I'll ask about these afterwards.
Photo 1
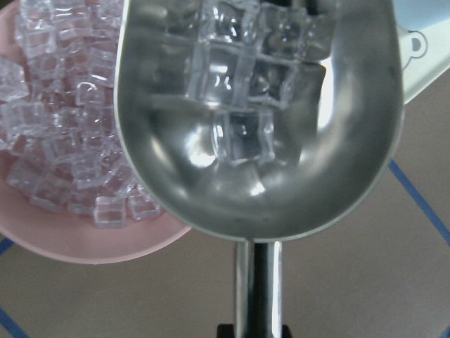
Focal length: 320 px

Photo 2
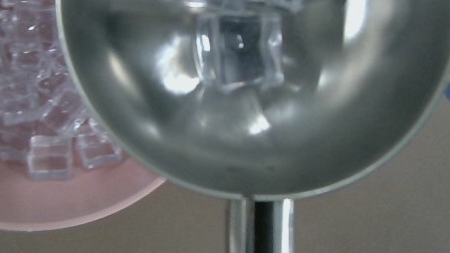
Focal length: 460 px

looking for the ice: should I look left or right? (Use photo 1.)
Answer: left
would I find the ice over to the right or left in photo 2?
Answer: left
